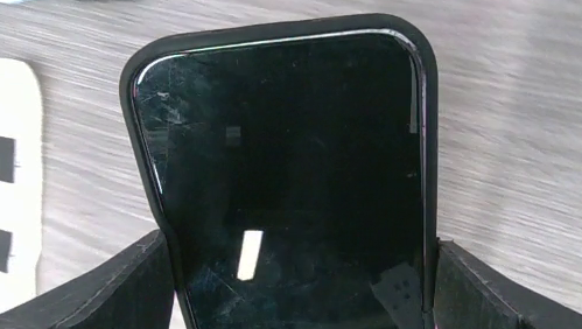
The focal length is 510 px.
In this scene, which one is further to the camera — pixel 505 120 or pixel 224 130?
pixel 505 120

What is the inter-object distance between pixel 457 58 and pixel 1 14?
344 millimetres

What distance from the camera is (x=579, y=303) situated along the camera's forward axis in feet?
0.802

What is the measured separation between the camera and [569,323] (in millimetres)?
81

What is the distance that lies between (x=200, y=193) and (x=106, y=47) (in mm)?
264

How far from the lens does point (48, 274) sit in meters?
0.394

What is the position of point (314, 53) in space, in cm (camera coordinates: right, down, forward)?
(0.6, -2.6, 12.0)

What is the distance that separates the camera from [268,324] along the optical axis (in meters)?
0.148

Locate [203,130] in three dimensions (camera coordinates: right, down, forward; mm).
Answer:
(-22, -9, 129)

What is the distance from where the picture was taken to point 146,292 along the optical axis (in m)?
0.118

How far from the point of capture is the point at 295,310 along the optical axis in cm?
14.5

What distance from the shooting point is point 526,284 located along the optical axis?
25.5 centimetres

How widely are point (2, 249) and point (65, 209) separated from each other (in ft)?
0.253

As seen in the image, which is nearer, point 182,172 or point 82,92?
point 182,172

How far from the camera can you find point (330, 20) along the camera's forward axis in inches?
4.67

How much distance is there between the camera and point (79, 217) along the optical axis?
37.8 centimetres

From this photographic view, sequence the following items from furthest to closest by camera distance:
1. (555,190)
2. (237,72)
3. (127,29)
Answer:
(127,29) → (555,190) → (237,72)

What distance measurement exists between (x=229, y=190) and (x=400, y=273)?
5.2cm

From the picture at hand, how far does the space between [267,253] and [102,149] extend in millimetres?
263

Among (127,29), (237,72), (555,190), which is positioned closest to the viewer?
(237,72)

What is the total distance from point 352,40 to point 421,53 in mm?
16

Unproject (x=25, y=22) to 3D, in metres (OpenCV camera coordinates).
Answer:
(-0.199, -0.106, 0.392)
